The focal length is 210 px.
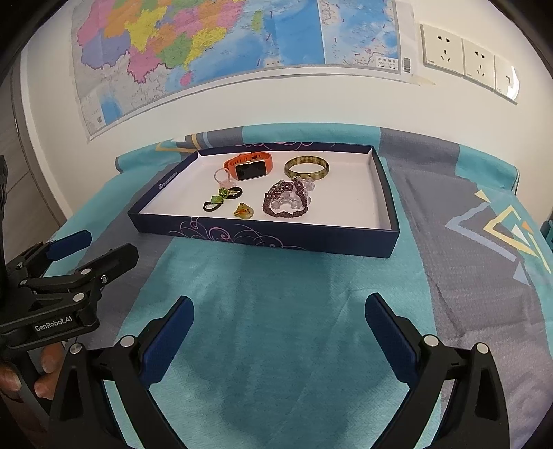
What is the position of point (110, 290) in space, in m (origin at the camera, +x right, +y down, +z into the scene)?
(-0.182, 0.056, 0.172)

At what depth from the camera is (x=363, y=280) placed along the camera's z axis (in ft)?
0.501

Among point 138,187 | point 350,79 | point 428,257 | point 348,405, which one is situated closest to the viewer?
point 348,405

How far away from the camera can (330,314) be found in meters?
0.138

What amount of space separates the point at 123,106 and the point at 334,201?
1.952 feet

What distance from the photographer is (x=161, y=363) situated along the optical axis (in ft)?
0.217

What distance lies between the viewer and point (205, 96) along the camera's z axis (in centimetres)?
34.3

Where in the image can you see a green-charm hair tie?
[221,199]

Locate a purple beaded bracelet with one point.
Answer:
(285, 202)

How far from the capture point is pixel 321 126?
13.02 inches

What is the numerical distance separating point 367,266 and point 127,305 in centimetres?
22.0

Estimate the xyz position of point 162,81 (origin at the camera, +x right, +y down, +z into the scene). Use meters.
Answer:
(-0.257, -0.350, 0.323)

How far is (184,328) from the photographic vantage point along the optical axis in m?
0.095

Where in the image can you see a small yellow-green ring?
(244, 211)

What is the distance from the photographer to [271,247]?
191 mm

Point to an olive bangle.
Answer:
[307,168]

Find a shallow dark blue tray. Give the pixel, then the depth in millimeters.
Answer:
(263, 238), 184 millimeters

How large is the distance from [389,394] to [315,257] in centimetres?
12.3

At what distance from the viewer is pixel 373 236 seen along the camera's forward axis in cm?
15.1

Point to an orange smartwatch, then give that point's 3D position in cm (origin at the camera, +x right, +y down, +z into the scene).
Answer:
(249, 168), at (-3.9, -9.5, 27.4)

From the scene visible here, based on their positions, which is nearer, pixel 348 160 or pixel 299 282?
pixel 299 282

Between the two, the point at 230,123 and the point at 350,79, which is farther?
the point at 230,123

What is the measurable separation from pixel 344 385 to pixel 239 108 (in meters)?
0.439
